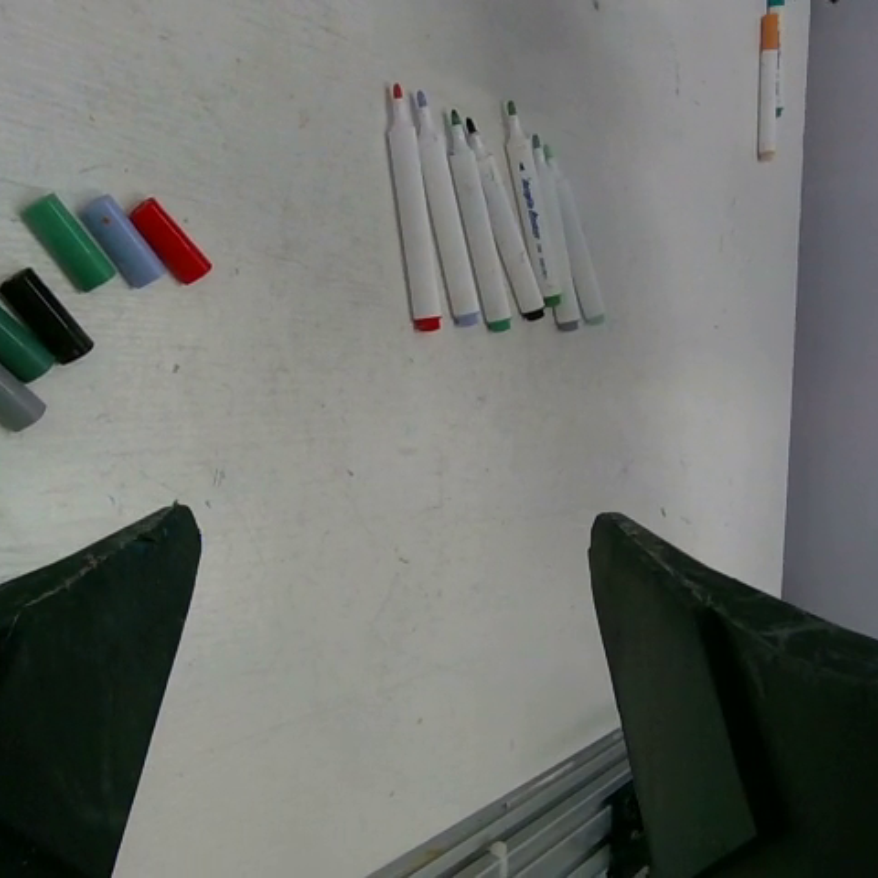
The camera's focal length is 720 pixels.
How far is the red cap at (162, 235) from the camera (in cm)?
23.2
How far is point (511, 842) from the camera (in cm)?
44.1
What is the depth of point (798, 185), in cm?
70.6
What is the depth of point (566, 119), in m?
0.42
